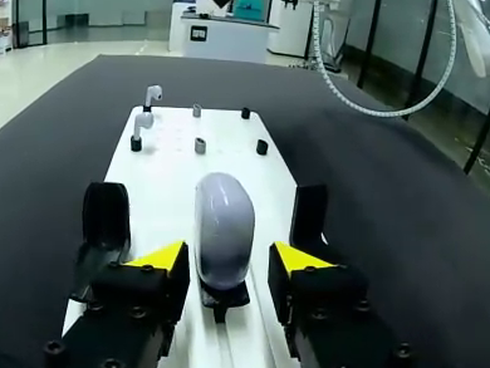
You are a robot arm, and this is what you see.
A grasp on the grey earbud case requires a jaw opening of about 22 mm.
In this image, the depth of the grey earbud case is roughly 93 mm.
The white board has a depth from the camera of 96 mm.
